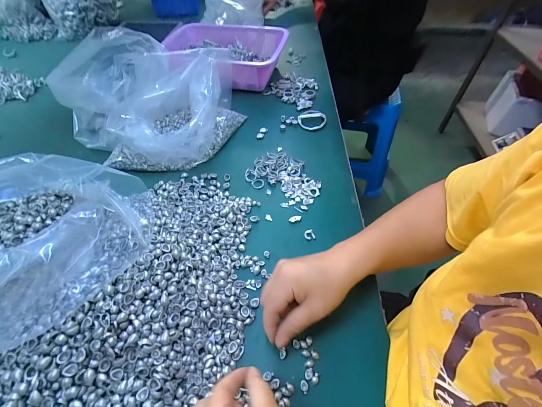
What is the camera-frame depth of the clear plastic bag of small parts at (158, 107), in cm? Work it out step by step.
Edge pixels: (46, 83), (231, 83)
Real size across the line of sight ≈ 36.1 cm
Apparent size = 231 − 46 = 185 px
Focal length ≈ 270 px
Distance = focal length × real size ÷ apparent size = 270 × 36.1 ÷ 185 = 52.7 cm
